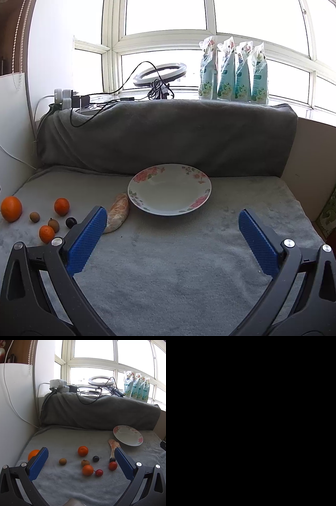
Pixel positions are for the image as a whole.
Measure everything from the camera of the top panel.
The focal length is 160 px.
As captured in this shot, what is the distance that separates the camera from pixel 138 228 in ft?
0.906

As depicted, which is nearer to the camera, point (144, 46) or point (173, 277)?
point (173, 277)

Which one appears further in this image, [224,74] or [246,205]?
[224,74]

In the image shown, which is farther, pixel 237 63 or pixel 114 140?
pixel 237 63

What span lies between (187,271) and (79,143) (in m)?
0.407

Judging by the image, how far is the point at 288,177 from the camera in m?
0.388

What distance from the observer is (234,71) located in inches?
16.18

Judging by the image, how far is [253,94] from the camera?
449 mm

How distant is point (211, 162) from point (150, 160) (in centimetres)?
15.6

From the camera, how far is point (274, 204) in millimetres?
292

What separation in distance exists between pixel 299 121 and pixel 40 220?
0.692 metres

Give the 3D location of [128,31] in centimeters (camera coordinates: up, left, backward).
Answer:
(99.0, 30.0, -81.4)

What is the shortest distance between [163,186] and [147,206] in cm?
8.8

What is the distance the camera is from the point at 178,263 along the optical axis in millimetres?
208

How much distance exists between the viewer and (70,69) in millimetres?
545

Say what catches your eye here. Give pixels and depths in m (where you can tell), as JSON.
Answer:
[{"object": "flowered plate", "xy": [169, 192], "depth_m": 0.356}, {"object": "ring light", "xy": [160, 73]}]

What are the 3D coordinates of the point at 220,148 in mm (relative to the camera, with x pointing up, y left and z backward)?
(47, -127, -368)

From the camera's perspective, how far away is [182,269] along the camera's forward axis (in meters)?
0.198
